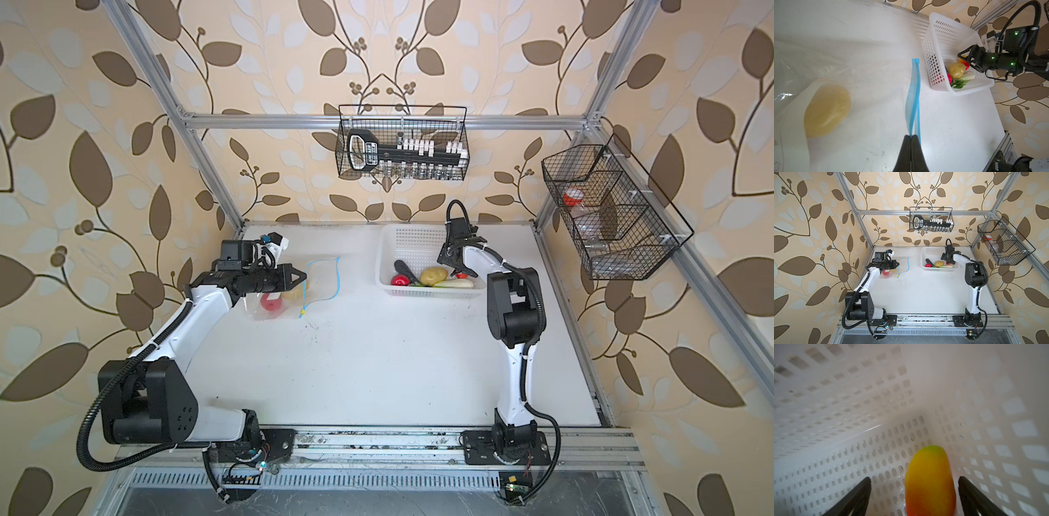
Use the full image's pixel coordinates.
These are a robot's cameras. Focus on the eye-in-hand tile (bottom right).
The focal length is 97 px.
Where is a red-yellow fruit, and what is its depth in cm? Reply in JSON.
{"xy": [930, 478], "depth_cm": 8.5}
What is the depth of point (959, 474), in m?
0.115
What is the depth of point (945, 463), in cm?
9.3
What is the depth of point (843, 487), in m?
0.134
